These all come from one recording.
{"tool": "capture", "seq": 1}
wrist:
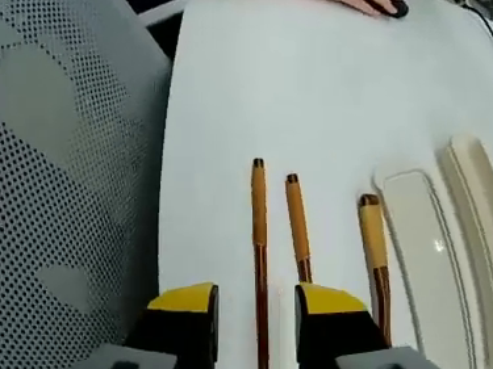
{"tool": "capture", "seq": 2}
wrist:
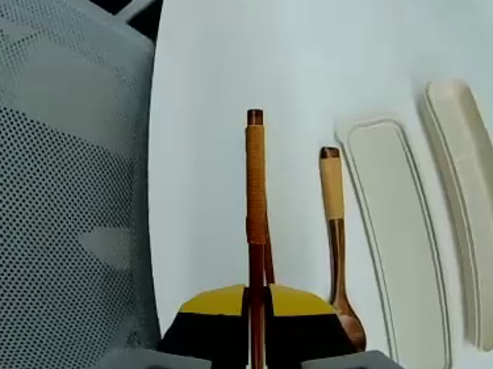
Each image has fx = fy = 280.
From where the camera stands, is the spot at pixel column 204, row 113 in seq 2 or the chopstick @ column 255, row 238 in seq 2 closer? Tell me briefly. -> The chopstick @ column 255, row 238 in seq 2 sits closer.
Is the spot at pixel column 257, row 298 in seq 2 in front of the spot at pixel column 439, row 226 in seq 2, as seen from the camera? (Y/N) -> Y
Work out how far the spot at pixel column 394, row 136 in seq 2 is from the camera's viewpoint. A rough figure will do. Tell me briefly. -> Maybe 20 cm.
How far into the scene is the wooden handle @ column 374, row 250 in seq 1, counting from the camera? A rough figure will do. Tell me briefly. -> Looks like 18 cm.
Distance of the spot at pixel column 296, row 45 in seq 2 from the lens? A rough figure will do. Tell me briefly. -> Approximately 23 cm.
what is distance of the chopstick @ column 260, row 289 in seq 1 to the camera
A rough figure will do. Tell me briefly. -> The camera is 17 cm from the chopstick @ column 260, row 289 in seq 1.
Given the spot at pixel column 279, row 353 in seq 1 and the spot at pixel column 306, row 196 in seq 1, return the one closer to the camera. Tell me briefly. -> Closer: the spot at pixel column 279, row 353 in seq 1
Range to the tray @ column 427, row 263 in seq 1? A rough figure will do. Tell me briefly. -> 18 cm or so.
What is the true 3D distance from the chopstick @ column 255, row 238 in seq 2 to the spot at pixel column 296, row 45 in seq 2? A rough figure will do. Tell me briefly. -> I'd say 19 cm.
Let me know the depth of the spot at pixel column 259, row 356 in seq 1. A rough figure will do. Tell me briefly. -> Somewhere near 15 cm.
